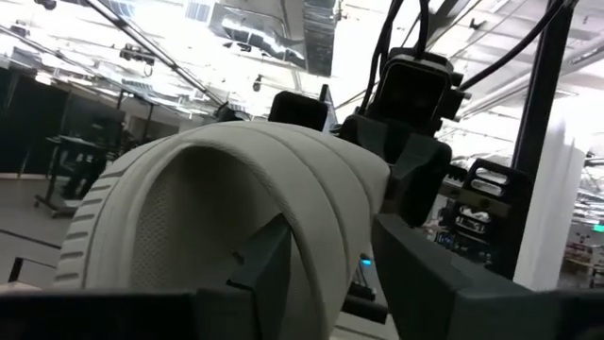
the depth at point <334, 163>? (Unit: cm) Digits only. 11.3
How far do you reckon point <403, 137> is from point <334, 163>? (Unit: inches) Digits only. 4.3
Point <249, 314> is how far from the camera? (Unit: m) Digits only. 0.054
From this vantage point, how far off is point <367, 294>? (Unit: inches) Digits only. 34.2
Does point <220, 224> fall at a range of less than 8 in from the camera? Yes.
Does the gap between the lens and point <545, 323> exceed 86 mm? No.
